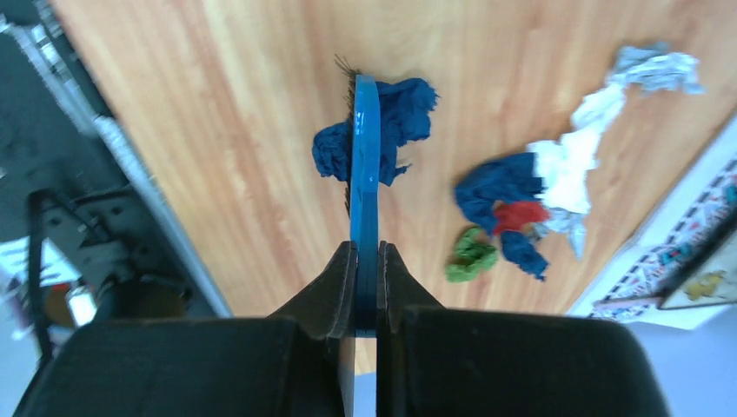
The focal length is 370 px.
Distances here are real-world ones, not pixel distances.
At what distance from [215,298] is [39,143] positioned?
181mm

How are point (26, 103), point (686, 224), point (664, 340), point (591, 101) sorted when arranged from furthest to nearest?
point (664, 340) > point (686, 224) > point (591, 101) > point (26, 103)

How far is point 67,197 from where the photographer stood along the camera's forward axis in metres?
0.246

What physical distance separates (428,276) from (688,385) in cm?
42.5

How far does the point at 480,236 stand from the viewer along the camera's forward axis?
0.347 m

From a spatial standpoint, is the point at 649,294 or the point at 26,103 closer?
the point at 26,103

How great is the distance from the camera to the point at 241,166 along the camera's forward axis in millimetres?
257

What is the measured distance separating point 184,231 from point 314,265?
0.111 m

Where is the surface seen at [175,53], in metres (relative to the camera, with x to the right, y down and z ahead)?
(-0.105, -0.084, 0.204)

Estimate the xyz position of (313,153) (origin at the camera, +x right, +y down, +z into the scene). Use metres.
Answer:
(-0.035, -0.037, 0.257)

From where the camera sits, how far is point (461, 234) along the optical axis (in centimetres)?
34.3

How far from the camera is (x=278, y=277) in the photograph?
338 millimetres

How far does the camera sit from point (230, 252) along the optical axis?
308 millimetres

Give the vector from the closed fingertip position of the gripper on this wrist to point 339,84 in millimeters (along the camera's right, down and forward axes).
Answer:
(-10, -94, 83)

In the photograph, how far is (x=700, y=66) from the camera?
26.8 cm

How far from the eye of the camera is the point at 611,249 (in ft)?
1.313

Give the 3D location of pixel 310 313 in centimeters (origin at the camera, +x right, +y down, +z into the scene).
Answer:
(-1.1, 2.2, 7.6)

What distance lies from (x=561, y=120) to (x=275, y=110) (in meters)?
0.208

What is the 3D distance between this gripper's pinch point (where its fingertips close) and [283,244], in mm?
175

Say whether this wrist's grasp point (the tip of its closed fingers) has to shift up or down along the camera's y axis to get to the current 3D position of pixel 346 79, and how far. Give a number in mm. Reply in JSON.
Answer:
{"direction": "up", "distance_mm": 97}

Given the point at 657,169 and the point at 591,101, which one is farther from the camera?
the point at 657,169

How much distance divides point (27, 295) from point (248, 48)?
10.53 inches

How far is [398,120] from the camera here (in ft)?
0.786

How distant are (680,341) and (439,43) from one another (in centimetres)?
60.4

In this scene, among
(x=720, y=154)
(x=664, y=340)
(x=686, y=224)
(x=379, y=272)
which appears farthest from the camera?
(x=664, y=340)

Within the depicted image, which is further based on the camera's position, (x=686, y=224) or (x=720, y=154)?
(x=686, y=224)

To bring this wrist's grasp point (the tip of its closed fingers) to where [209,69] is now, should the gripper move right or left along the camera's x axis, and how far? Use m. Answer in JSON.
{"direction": "left", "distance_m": 0.083}
